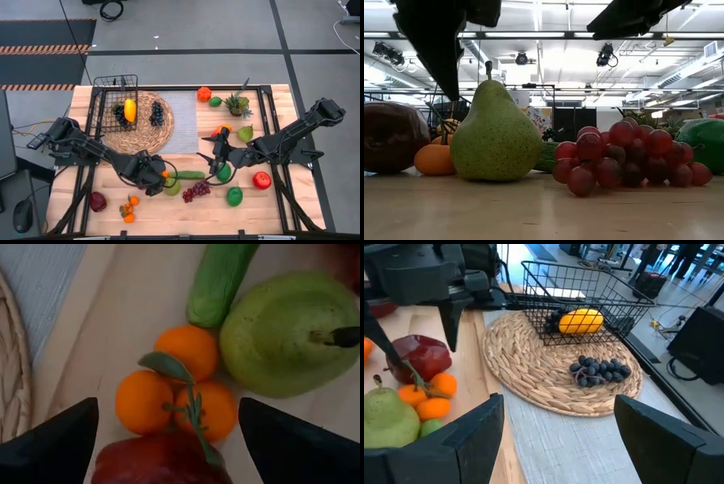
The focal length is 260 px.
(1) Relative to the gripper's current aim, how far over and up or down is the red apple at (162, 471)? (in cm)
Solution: left: 0.3 cm, down: 4.7 cm
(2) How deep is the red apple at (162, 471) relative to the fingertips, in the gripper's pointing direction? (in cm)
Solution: 1.6 cm
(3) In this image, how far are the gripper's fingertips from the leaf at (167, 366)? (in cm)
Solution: 5.6 cm
